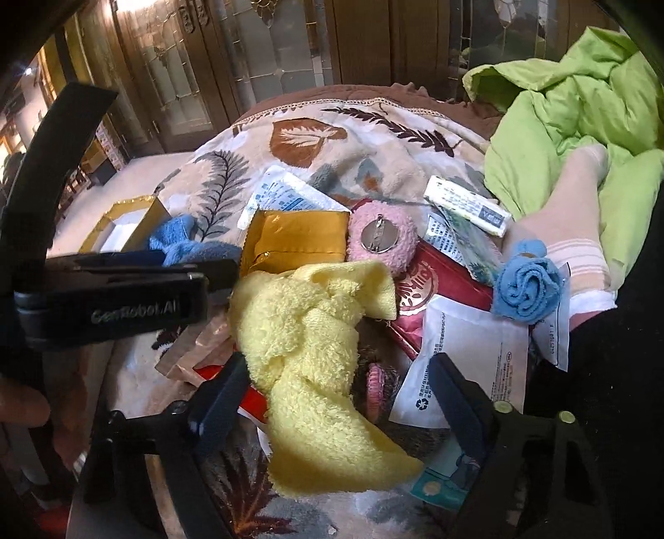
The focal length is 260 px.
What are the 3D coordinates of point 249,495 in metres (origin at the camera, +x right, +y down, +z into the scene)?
(-0.062, 0.146, 0.124)

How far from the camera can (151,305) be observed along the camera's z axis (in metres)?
0.08

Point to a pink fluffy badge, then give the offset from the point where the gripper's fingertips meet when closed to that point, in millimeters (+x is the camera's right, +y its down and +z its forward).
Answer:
[382,240], offset (25, -63, 22)

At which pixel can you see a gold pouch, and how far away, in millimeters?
(299, 244), 166 millimeters

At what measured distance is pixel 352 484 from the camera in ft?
0.26

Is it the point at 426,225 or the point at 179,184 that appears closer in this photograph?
the point at 426,225

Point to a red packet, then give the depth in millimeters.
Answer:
(440, 285), 153 millimeters

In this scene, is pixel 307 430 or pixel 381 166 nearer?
pixel 307 430

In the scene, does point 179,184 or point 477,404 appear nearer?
point 477,404

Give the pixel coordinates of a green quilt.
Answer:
(581, 108)

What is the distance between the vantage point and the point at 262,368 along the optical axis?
9.9 cm

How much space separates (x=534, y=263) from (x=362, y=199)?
0.538 feet

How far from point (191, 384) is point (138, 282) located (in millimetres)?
112

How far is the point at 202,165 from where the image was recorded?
0.32 metres

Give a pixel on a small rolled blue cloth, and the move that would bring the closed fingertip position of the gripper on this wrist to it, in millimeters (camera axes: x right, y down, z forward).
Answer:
(526,290), offset (105, -33, -13)

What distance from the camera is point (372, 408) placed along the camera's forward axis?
0.376 ft

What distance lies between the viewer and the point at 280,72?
78.4 cm

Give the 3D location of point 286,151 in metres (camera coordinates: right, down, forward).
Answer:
(-0.067, -0.170, 0.291)

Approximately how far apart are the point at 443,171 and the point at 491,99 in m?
0.25

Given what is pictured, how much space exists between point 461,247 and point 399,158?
16.5 cm

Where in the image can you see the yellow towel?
(315,353)

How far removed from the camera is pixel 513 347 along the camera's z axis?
124mm

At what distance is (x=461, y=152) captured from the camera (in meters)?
0.28
